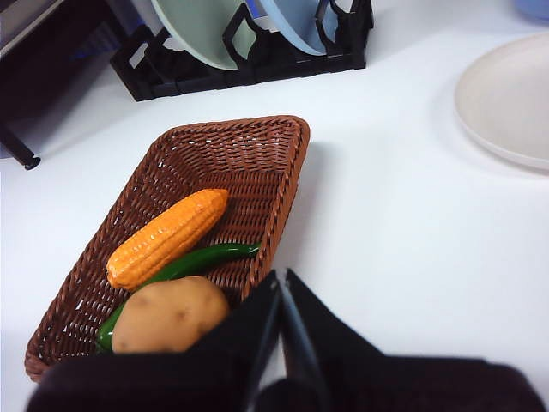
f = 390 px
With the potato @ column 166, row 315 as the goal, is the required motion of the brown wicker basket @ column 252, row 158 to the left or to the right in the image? left
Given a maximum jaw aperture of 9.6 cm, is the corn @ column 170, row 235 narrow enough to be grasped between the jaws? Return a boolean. true
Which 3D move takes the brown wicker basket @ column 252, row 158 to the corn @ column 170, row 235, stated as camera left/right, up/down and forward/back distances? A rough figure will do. left 7 cm, down 8 cm and back 8 cm
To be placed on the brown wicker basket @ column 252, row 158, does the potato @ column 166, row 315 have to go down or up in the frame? up
